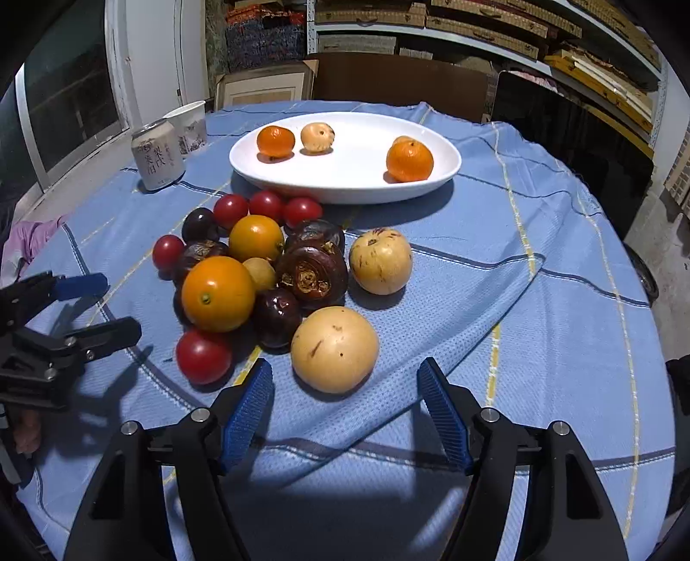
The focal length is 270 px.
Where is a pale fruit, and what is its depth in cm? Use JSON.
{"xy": [334, 349], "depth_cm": 11.4}
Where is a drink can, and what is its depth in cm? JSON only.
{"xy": [158, 155], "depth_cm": 23.4}
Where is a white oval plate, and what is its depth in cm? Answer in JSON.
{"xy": [345, 194], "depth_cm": 18.7}
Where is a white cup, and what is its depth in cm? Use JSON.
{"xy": [190, 125], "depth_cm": 28.8}
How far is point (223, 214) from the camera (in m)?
0.19
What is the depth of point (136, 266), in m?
0.18
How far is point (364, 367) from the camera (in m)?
0.12
